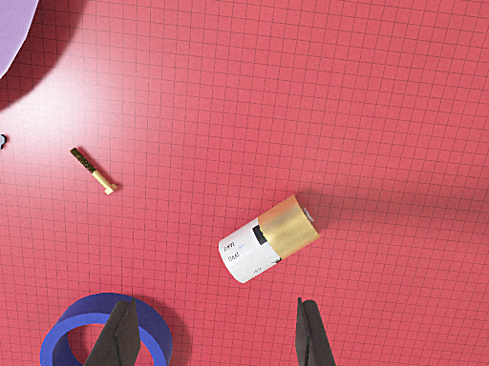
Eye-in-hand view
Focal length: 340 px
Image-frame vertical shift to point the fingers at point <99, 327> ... Down
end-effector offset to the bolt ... 8.9 cm left, then 2.7 cm up, then 11.1 cm forward
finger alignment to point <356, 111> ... 8.4 cm right, then 6.6 cm up
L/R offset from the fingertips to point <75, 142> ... 10.1 cm left
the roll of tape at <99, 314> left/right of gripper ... Left
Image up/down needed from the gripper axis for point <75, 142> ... Up
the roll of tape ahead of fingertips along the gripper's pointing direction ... 9.0 cm
